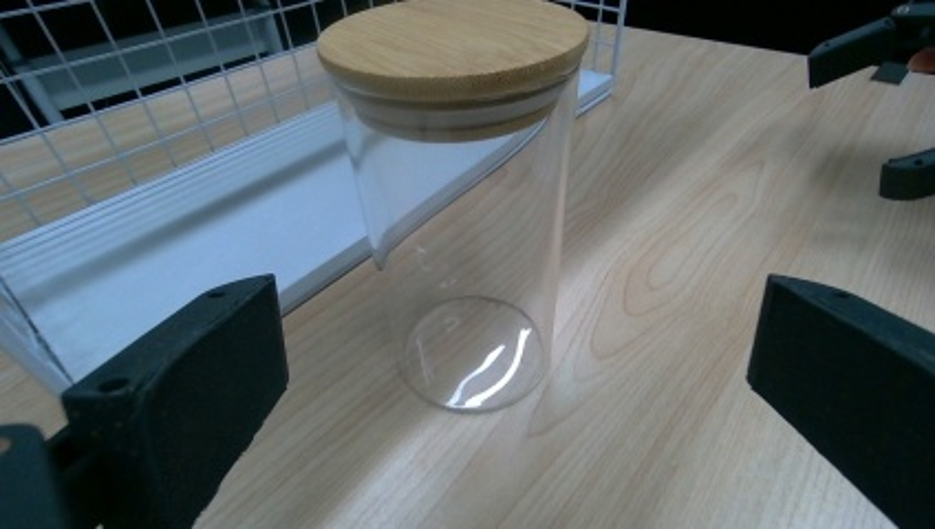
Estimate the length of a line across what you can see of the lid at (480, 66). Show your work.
Real size: about 5.9 cm
Edges: (323, 66), (578, 66)
Size in pixels = 578 - 323 = 255 px
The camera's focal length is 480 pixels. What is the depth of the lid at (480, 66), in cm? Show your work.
Depth = focal length * real size / size in pixels = 480 * 5.9 / 255 = 11.1 cm
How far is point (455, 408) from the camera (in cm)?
18.0
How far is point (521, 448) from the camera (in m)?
0.170
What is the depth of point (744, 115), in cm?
35.8
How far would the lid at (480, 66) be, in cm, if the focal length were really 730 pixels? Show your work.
Depth = focal length * real size / size in pixels = 730 * 5.9 / 255 = 16.9 cm
